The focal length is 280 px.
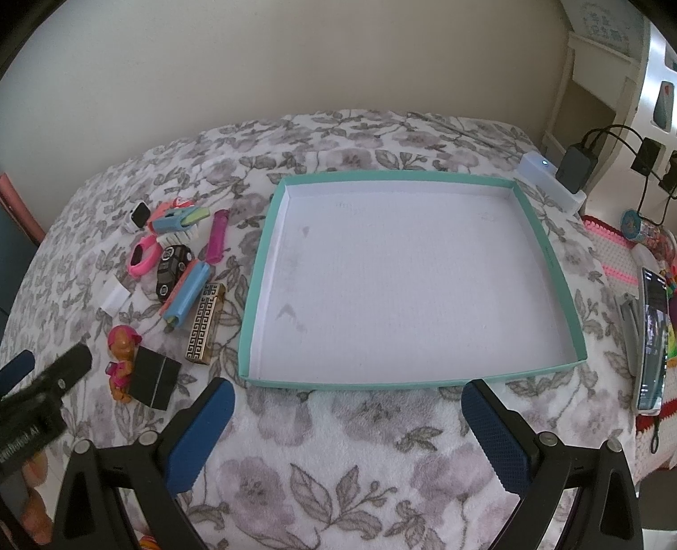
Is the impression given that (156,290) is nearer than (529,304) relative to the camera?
No

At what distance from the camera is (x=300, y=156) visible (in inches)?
14.79

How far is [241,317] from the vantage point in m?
0.246

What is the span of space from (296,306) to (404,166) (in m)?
0.242

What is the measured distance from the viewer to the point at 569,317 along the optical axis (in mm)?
187

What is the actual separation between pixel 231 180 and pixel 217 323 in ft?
0.773

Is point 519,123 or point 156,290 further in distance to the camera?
point 519,123

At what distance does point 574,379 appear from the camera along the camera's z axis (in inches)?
6.80

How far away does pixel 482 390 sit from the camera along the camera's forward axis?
0.084m

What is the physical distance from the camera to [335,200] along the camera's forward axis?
1.035ft

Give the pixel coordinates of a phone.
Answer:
(654,338)

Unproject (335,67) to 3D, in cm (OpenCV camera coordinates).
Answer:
(-1.0, -41.5, 43.3)

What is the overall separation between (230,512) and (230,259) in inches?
9.95

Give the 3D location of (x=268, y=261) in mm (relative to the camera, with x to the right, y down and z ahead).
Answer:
(-70, -14, 266)

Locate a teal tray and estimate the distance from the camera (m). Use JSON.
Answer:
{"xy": [547, 253], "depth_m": 0.227}

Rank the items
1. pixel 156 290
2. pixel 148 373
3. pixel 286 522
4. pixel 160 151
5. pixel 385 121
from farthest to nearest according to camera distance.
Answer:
pixel 160 151 → pixel 385 121 → pixel 156 290 → pixel 148 373 → pixel 286 522

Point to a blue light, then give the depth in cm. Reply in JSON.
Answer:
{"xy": [547, 177], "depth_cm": 29.8}

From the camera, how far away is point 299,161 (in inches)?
14.68

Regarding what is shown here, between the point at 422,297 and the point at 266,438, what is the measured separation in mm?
178

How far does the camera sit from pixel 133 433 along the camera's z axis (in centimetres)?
18.3
